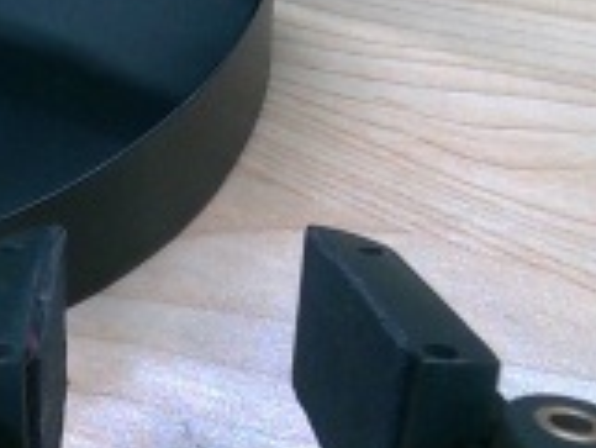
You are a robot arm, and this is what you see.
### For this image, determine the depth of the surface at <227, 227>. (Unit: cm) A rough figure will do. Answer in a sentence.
The surface at <227, 227> lies at roughly 15 cm from the camera.

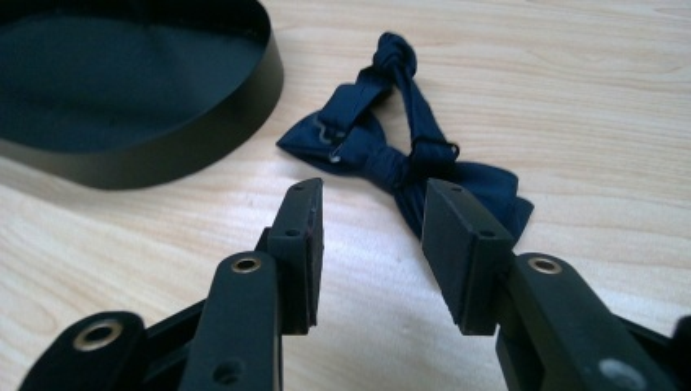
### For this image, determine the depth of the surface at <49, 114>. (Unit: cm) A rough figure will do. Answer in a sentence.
The surface at <49, 114> lies at roughly 23 cm from the camera.

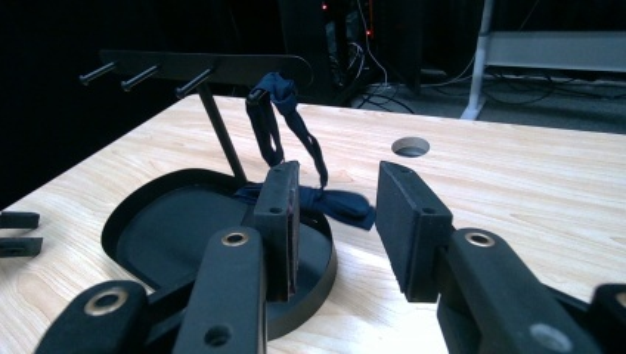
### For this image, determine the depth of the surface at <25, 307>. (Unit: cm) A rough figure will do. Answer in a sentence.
The surface at <25, 307> lies at roughly 34 cm from the camera.

